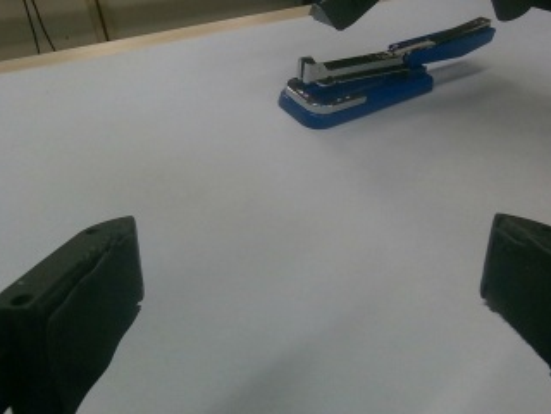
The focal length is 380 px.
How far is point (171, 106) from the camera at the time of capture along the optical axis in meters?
0.30

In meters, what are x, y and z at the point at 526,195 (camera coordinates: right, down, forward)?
(0.154, -0.007, 0.229)

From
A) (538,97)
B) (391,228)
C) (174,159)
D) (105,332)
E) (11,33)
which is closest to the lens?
(105,332)

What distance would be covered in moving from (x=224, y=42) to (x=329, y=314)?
0.33m

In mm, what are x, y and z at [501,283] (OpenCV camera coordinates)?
(52, 18, 86)

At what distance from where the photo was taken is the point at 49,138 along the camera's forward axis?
0.26 metres

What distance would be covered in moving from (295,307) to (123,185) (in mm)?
131

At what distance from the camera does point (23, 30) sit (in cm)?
115.0

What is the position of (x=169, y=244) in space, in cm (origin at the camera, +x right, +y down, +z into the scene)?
(-5.5, 1.9, 19.5)

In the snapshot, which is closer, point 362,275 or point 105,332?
point 105,332

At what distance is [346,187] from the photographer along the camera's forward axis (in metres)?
0.23

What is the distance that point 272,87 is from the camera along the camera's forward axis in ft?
1.07

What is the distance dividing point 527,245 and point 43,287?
3.66 inches

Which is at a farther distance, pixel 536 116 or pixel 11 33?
pixel 11 33

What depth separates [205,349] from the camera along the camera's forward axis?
0.15 m

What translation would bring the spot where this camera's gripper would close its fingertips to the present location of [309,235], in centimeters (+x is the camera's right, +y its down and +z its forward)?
(0.9, 0.8, 8.8)

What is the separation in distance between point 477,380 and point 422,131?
0.18 m

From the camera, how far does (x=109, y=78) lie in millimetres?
331

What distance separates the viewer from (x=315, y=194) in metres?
0.23

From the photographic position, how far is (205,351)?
0.505 ft

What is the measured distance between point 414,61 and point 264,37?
176 millimetres

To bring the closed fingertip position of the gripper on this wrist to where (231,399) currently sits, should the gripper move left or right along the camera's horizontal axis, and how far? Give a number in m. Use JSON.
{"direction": "left", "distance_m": 0.026}

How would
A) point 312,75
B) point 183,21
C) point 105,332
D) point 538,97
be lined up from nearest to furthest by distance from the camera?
point 105,332, point 312,75, point 538,97, point 183,21

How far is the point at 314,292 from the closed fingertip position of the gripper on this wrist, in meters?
0.07

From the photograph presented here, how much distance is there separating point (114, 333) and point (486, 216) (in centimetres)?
20.8

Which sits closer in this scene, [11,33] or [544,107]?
[544,107]

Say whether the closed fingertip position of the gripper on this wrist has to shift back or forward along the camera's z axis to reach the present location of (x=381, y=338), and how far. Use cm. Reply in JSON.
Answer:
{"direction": "forward", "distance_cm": 4.6}
